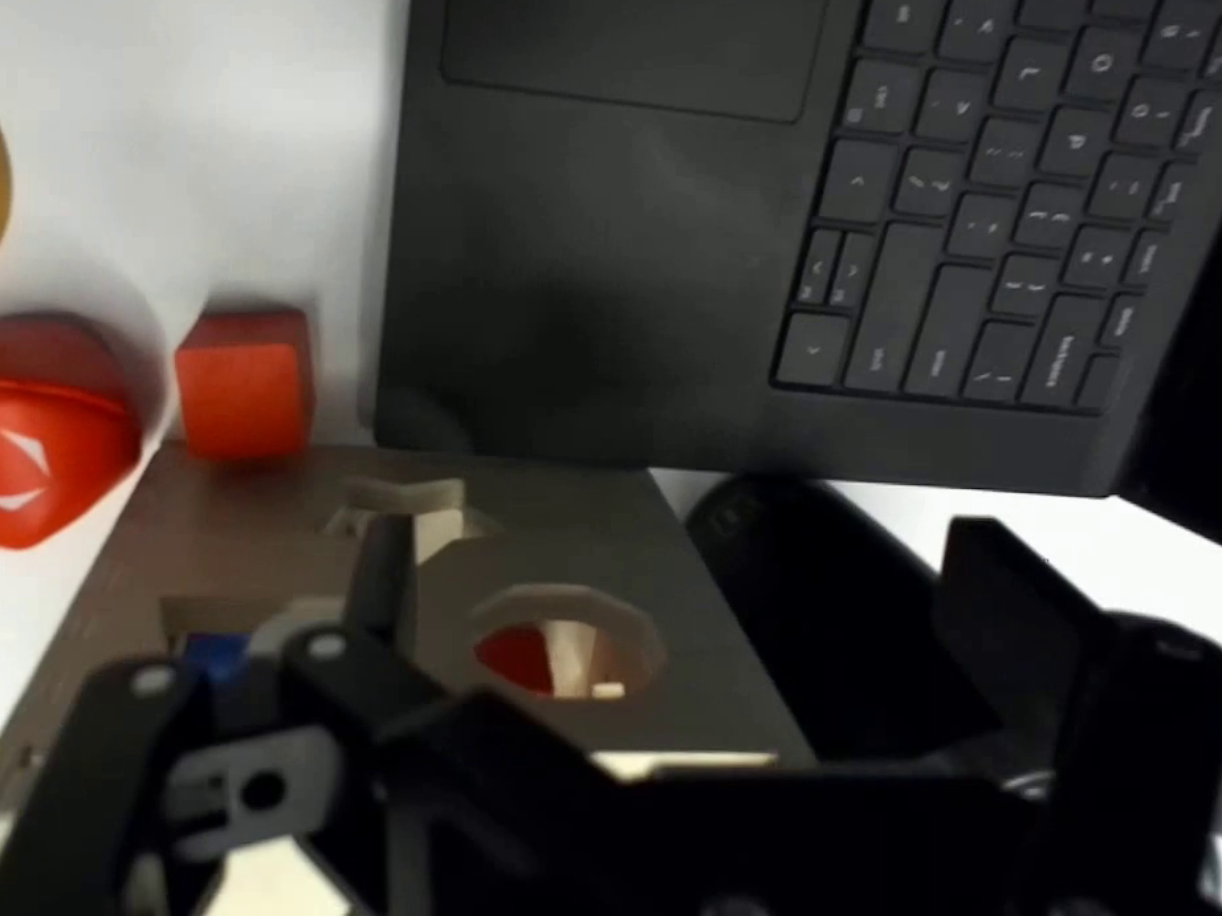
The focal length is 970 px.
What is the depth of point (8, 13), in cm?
22.3
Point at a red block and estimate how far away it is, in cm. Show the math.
Location: (245, 354)
Endpoints: (240, 314), (250, 458)
Size in the image = √((250 − 240)² + (458 − 314)²) = 144 px
Actual size ≈ 3.7 cm
Depth = focal length × actual size / size in the image = 970 × 3.7 / 144 = 24.9 cm
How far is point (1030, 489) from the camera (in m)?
0.29
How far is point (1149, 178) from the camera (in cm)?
25.7
